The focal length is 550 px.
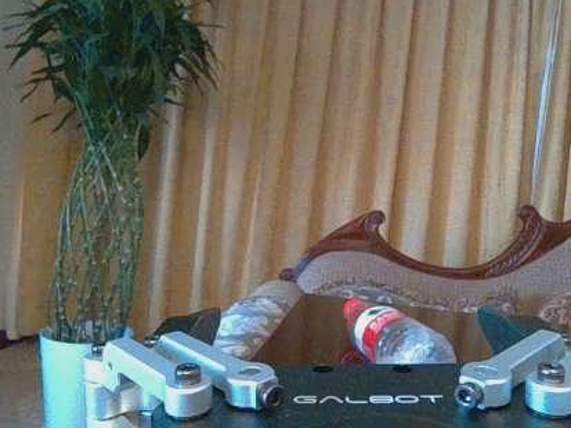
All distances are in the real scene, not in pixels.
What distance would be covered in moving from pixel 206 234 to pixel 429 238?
1060 mm

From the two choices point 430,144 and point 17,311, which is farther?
point 17,311

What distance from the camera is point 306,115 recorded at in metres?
2.581

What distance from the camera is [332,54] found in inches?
100.18

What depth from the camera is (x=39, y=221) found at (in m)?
2.830

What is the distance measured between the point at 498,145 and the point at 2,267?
2.452 metres

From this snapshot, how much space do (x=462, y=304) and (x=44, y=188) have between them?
6.945ft

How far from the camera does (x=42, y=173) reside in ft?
9.225

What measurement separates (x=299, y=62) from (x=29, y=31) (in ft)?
3.815

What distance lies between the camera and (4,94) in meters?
2.637

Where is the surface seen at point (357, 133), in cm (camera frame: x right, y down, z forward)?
(34.3, -38.2, 253.4)

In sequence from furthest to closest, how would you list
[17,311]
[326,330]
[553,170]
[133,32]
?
1. [17,311]
2. [553,170]
3. [133,32]
4. [326,330]

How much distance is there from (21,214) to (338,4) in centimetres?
188.7

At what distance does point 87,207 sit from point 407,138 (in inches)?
55.54

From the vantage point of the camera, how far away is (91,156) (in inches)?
79.15

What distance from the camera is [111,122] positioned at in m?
2.022

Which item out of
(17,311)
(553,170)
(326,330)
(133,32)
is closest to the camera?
(326,330)

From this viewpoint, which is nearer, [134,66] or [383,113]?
[134,66]

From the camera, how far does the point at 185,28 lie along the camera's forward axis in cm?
201.1

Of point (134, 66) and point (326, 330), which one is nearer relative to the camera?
point (326, 330)

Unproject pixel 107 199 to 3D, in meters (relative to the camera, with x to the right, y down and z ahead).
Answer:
(-0.654, -0.056, 2.056)

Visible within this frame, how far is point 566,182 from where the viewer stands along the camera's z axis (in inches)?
94.38

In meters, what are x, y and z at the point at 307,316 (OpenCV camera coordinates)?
(0.033, 0.146, 0.777)
